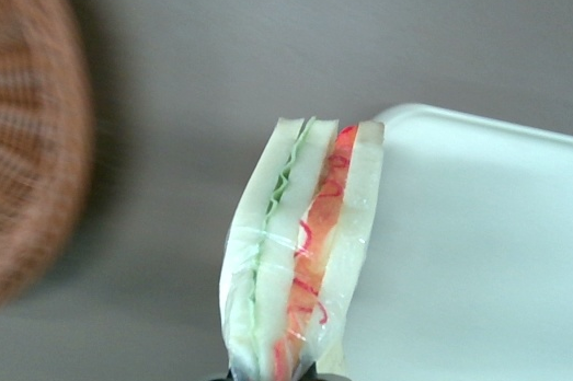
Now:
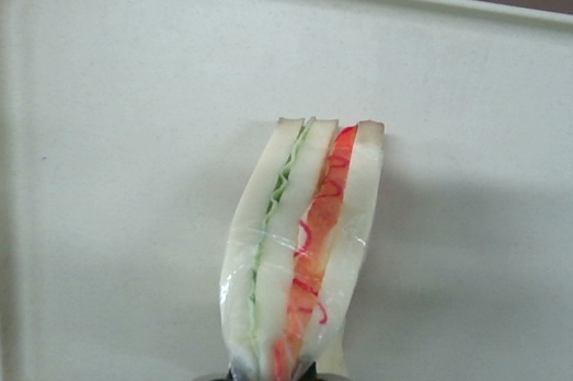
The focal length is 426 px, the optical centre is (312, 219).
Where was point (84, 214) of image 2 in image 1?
[392, 287]
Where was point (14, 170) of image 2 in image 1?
hidden
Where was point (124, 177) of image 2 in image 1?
[429, 264]
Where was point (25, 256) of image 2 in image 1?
hidden
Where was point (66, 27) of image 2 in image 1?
[414, 159]
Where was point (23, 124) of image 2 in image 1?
hidden
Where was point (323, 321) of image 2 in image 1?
moved
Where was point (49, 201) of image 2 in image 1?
[367, 278]
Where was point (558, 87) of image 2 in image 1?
out of view
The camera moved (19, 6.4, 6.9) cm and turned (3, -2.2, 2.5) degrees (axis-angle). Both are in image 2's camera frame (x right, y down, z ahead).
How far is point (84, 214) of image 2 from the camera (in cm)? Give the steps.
Match in image 1: (392, 287)
Lens distortion: small
Without the rotation = (392, 287) rotated by (-3, 2.2, -2.5) degrees = (413, 307)
Parallax in x = 413 − 84 = 329 px
Pixels from centre = 413 − 312 = 101 px
Depth = (focal length × move right − pixels from centre × move ahead) / parallax = (426 × 19 − 101 × 6.9) / 329 = (8094 − 696.9) / 329 = 7397.1 / 329 = 22.5 cm
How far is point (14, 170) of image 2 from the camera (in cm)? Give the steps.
Match in image 1: hidden, so can't triangulate
Depth by eye ≈ 21.8 cm
